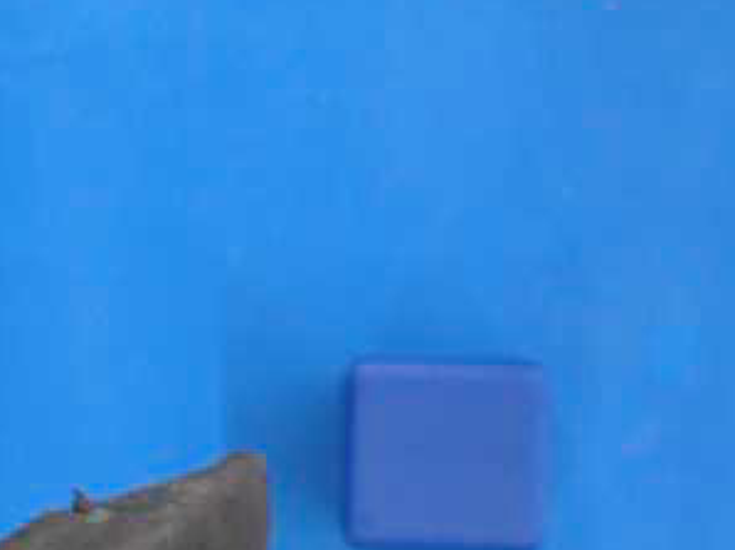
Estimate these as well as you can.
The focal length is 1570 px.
the blue block seen at x=445, y=455 depth from viewpoint: 11.7in
the blue block seen at x=445, y=455 grasp width: 1.5in
